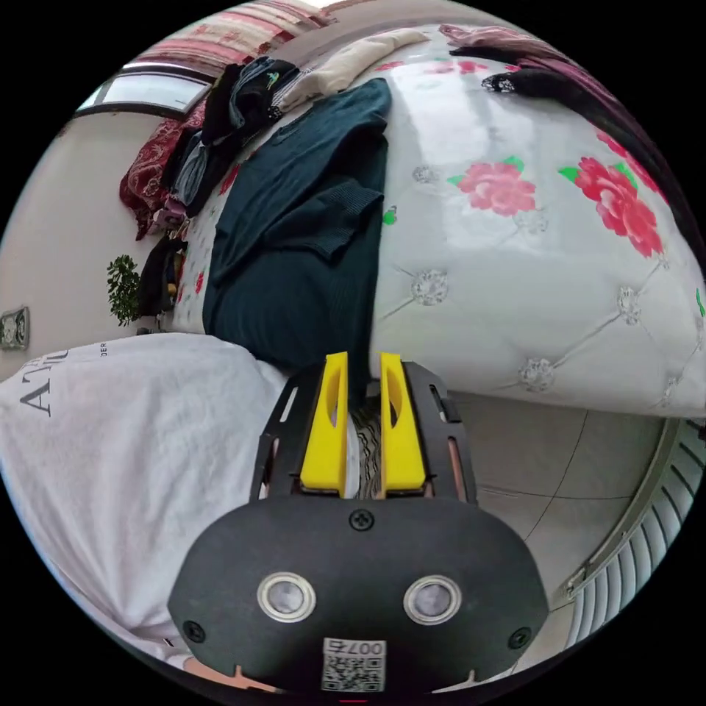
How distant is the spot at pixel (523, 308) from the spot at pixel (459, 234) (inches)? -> about 3.8 inches
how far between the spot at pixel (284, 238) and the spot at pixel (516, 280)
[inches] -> about 13.2 inches
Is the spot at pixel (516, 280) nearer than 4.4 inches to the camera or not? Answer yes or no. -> no
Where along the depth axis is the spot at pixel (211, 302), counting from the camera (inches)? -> about 18.1 inches
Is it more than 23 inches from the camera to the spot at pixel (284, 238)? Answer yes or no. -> no
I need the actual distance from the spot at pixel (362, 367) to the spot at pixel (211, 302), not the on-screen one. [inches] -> about 18.6 inches
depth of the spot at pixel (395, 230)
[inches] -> about 8.2 inches
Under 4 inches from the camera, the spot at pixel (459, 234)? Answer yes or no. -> no
